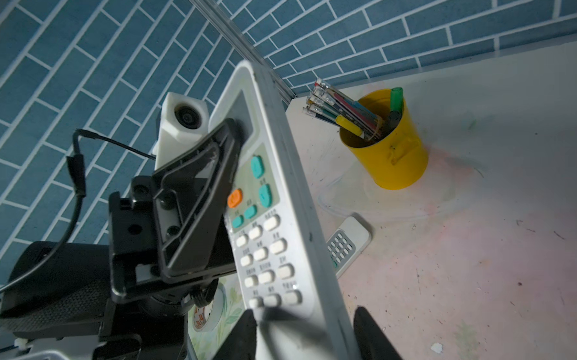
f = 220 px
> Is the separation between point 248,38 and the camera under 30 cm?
No.
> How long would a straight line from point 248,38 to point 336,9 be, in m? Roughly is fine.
~0.31 m.
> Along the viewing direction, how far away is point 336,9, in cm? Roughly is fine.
~45 cm.
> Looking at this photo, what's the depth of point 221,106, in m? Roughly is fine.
~0.13 m.
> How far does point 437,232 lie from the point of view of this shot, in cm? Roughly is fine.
~28 cm.
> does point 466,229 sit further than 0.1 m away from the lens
Yes.
